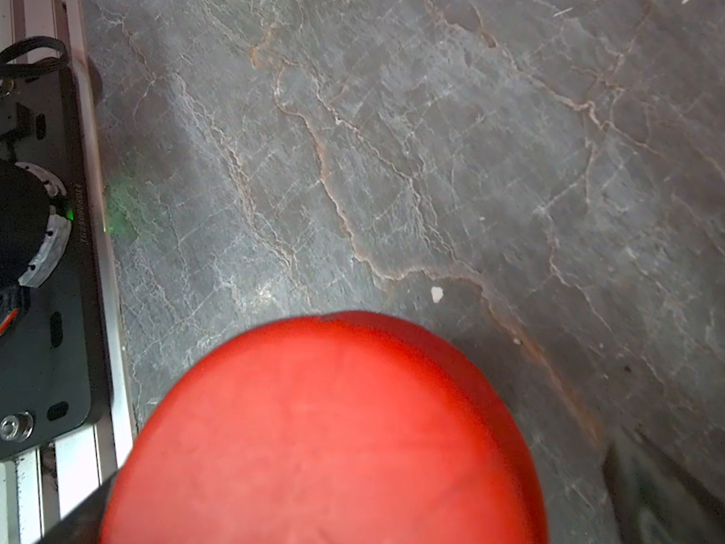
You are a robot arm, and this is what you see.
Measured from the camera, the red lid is 2.5 in away.
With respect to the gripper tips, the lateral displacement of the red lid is 0.4 in left.
